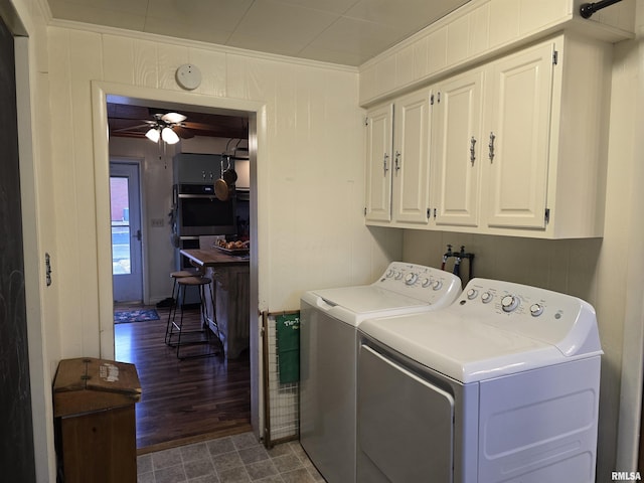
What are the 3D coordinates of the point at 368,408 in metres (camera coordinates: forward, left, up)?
(1.77, -0.19, -0.68)

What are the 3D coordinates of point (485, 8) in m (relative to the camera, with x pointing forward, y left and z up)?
(1.74, -0.66, 0.94)

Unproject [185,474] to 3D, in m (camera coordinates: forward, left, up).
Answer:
(2.27, 0.71, -1.22)

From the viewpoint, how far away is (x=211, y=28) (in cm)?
208

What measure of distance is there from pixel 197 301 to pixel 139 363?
6.69 feet

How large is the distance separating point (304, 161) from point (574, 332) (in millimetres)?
1659

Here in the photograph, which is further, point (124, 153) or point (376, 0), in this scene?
point (124, 153)

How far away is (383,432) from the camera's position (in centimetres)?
165

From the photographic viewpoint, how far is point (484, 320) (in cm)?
175

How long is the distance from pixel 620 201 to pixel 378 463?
136 centimetres

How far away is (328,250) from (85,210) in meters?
1.34

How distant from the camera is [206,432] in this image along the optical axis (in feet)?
8.79

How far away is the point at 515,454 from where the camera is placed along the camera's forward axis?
4.42 ft

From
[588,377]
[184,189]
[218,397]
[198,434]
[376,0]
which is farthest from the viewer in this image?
[184,189]

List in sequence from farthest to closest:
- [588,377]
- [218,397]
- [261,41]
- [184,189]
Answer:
[184,189] → [218,397] → [261,41] → [588,377]

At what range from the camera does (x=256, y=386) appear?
261 cm

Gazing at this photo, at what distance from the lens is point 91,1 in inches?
71.2

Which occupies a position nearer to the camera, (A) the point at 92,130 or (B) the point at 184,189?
(A) the point at 92,130

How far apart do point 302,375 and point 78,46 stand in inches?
80.1

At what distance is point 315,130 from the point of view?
2.59 metres

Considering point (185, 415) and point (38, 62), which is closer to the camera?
point (38, 62)

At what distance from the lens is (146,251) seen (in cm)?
591

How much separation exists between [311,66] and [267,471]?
2.28m
